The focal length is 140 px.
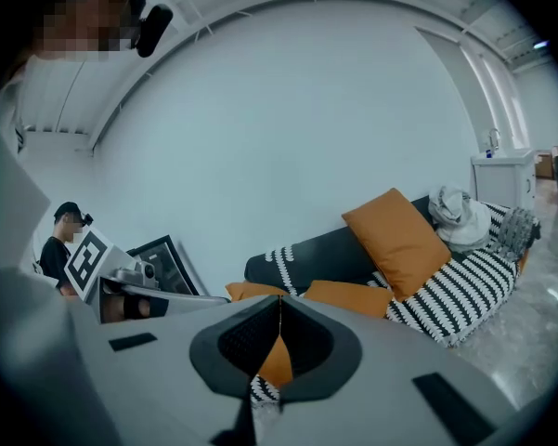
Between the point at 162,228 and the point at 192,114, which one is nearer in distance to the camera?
the point at 192,114

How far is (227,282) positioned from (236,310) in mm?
1079

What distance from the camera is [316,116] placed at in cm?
67.8

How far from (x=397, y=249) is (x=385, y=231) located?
10.1 centimetres

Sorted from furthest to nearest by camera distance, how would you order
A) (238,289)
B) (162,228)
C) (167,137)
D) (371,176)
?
1. (162,228)
2. (167,137)
3. (371,176)
4. (238,289)

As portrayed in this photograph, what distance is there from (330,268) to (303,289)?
0.20m

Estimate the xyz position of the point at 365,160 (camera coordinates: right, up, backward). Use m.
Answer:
(0.491, 0.362, -0.689)

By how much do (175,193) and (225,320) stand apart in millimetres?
1156

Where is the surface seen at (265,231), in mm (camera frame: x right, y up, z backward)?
(-87, -55, -864)

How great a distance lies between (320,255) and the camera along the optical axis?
77.1 cm

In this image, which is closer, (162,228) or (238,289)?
(238,289)

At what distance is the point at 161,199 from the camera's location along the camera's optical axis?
933mm

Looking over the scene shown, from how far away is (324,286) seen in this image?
0.56m

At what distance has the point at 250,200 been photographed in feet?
2.74

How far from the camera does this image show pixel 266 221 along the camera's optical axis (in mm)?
848

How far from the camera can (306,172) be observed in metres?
0.76

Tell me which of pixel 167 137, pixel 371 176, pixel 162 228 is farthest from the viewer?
pixel 162 228

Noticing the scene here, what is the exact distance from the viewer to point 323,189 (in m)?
0.76

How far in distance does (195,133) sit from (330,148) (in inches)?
34.67

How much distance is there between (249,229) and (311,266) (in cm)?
44.1

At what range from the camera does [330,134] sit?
690mm

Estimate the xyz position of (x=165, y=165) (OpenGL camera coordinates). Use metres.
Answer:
(-0.865, 0.439, -0.868)

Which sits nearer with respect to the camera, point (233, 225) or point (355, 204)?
point (355, 204)
